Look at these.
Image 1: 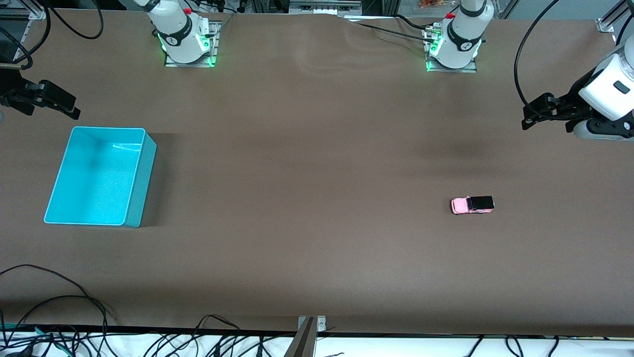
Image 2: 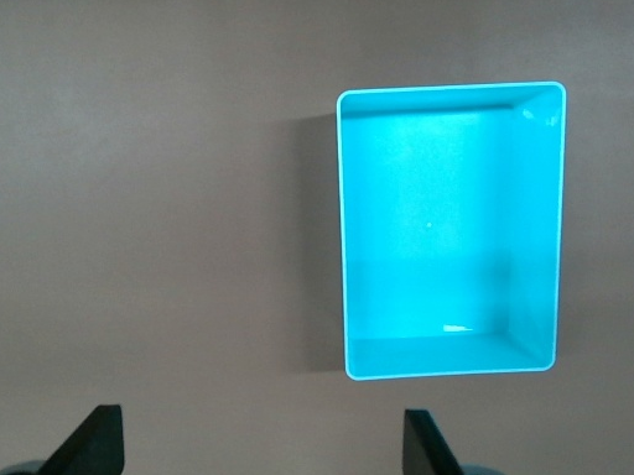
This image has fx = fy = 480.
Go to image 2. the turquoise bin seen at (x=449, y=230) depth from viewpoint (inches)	24.6
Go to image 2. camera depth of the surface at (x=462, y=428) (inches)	26.3
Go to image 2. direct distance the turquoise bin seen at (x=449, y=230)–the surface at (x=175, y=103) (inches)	15.0
